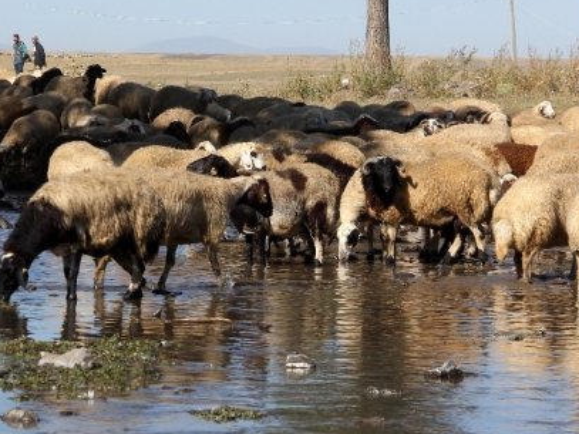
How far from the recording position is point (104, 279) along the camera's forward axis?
17034 millimetres

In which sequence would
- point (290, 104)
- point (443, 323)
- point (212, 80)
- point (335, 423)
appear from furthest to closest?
point (212, 80)
point (290, 104)
point (443, 323)
point (335, 423)

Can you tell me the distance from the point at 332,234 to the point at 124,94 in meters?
15.4

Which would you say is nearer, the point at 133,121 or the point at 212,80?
the point at 133,121

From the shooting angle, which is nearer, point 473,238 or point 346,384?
point 346,384

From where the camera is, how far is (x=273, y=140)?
75.8 feet

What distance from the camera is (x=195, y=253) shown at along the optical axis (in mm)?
19983

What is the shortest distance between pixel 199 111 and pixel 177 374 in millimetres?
21148

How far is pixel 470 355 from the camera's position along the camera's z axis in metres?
12.4

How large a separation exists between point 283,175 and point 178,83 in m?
39.2

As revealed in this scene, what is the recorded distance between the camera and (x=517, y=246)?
16.9 meters

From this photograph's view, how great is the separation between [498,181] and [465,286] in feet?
8.07

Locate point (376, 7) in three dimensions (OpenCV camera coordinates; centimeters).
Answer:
(206, -498, 3966)

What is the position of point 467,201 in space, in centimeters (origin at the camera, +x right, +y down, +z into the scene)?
(199, -18, 1873)

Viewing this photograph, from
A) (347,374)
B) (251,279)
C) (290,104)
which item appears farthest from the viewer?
(290,104)

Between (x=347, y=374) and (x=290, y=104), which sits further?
(x=290, y=104)

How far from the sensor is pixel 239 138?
82.1ft

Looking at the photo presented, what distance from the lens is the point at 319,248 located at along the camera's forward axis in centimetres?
1887

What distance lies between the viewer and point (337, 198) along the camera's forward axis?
19.6 m

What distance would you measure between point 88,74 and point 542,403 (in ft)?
86.8

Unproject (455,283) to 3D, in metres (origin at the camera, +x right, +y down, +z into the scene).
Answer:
(1.70, 0.69, 17.11)

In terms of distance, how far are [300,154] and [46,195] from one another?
7.24m

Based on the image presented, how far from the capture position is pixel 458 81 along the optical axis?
4001 centimetres
